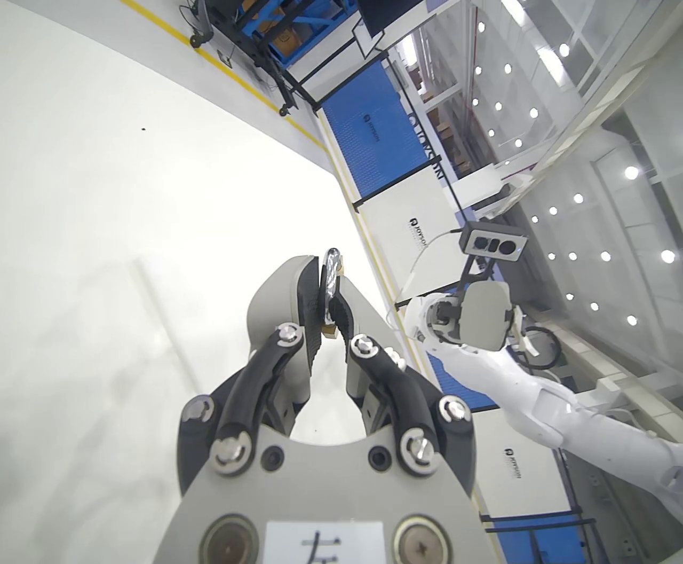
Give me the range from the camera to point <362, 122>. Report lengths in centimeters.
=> 325.4 centimeters.
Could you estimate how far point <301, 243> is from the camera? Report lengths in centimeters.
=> 44.3 centimeters.
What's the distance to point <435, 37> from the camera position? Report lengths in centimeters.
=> 552.9 centimeters.
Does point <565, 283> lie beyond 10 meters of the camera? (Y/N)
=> N.
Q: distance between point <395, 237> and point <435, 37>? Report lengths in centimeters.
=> 575.4 centimeters.
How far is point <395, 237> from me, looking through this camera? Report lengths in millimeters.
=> 3339 millimeters.
